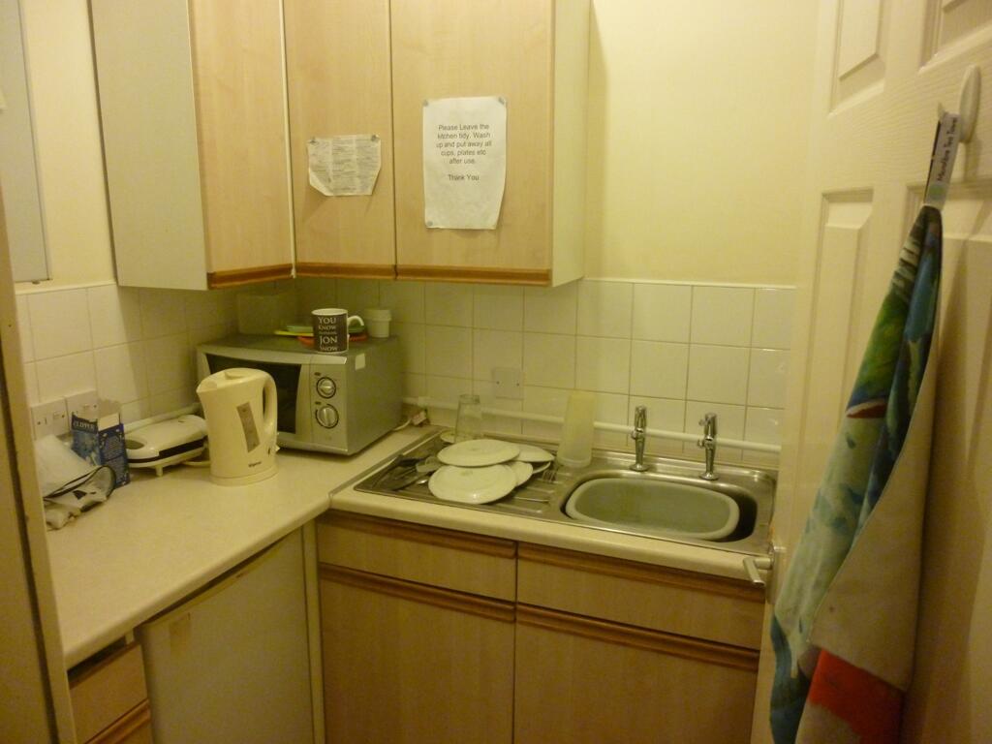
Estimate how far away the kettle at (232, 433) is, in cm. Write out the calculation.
Opposite edges: (236, 368), (236, 484)
Physical size: about 27.9 cm
Apparent size = 484 - 368 = 116 px
Focal length: about 720 px
Distance from the camera = focal length * physical size / apparent size = 720 * 27.9 / 116 = 173.2 cm
